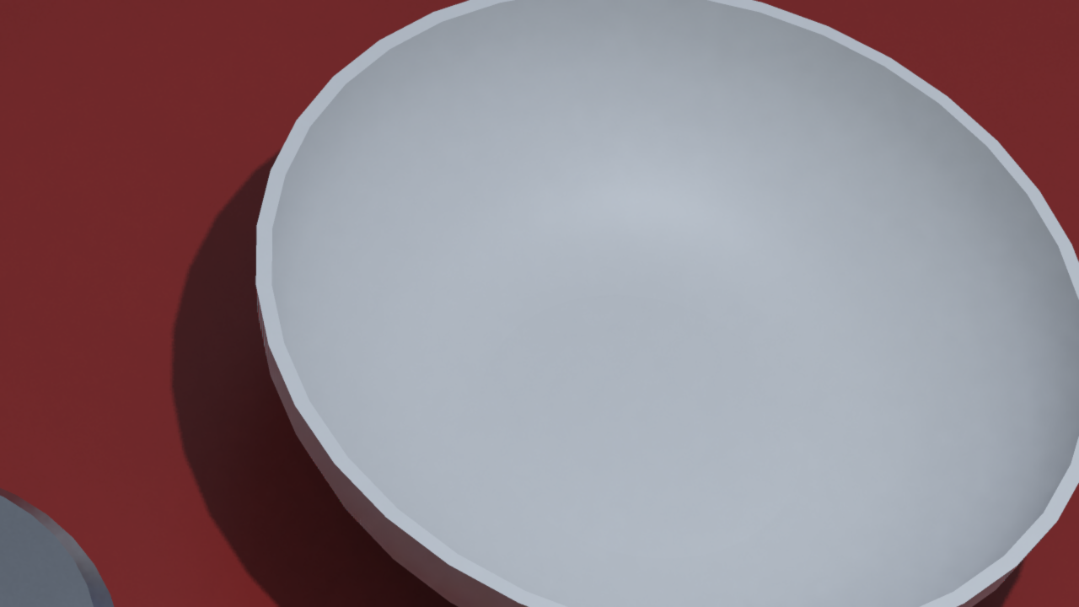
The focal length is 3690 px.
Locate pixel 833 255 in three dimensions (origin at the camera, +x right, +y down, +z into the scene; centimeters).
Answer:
(6.1, -1.0, 76.7)

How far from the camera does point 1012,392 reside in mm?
736

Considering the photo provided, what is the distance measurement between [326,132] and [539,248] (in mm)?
59

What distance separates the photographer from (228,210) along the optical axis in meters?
0.760

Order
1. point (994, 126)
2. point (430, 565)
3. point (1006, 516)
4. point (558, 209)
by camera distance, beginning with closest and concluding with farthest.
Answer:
point (430, 565)
point (1006, 516)
point (558, 209)
point (994, 126)

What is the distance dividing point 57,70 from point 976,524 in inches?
8.51

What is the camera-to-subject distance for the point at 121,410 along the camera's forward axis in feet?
2.371

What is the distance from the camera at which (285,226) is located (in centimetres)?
71.4

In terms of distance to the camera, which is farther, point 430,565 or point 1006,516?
point 1006,516

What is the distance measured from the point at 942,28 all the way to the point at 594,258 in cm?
11.8

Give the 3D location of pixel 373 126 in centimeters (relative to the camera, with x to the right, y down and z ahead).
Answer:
(-3.3, -3.6, 74.1)

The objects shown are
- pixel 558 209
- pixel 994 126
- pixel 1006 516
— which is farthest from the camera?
pixel 994 126

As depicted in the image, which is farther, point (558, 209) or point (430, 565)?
point (558, 209)

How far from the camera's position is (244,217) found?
760 mm

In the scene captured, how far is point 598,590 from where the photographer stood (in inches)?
27.96

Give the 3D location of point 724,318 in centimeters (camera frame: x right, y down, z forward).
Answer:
(3.8, 0.3, 76.1)

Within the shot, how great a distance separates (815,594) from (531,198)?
0.353 ft

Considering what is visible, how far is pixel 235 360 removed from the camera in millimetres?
736

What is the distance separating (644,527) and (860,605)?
46 millimetres

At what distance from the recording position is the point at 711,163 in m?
0.772

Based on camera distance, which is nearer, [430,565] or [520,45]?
[430,565]

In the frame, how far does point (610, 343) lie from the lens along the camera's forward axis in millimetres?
751

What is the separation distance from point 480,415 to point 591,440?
2.3 cm
